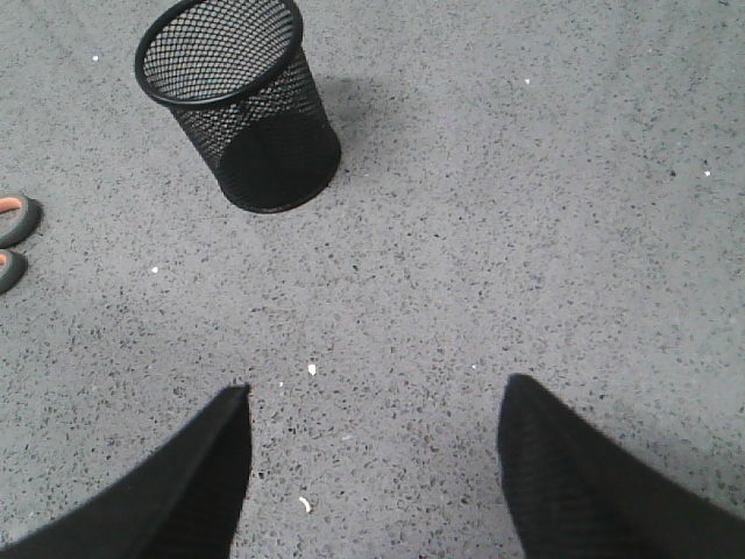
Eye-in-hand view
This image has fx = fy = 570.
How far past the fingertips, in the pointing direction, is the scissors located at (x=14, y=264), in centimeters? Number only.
24.0

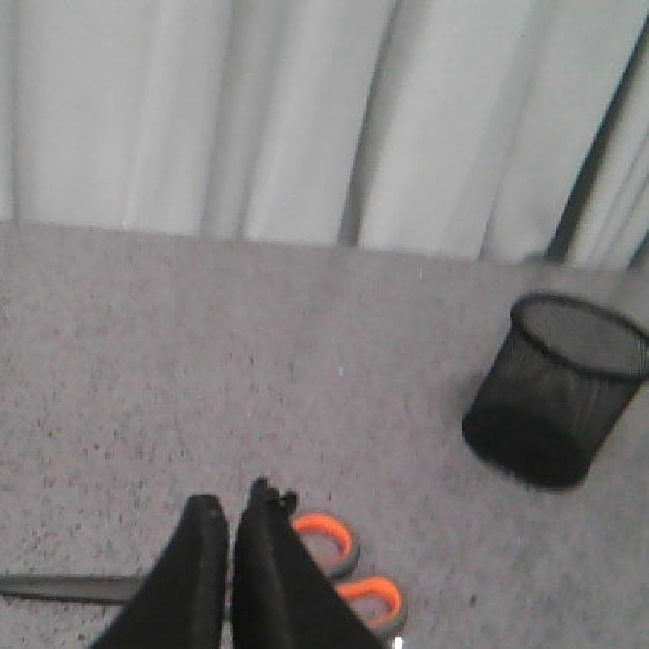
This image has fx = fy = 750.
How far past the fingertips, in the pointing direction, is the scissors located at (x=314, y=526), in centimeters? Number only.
24.2

